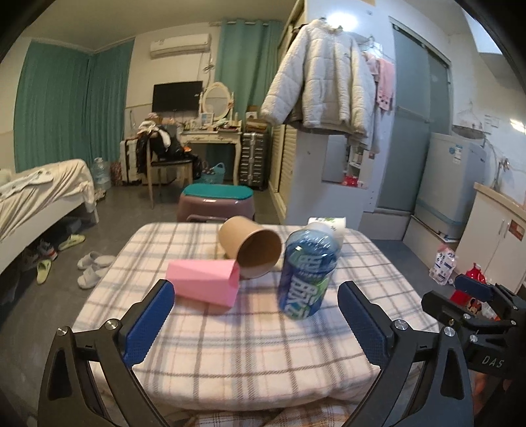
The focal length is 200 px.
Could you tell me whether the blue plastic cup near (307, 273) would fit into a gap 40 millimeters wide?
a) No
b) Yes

a) No

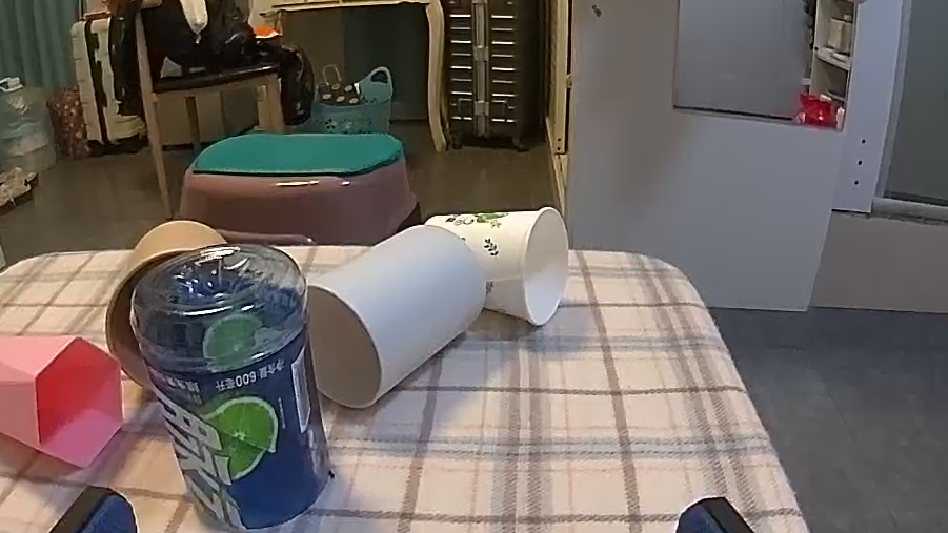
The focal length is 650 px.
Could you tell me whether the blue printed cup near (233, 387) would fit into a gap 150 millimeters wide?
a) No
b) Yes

b) Yes

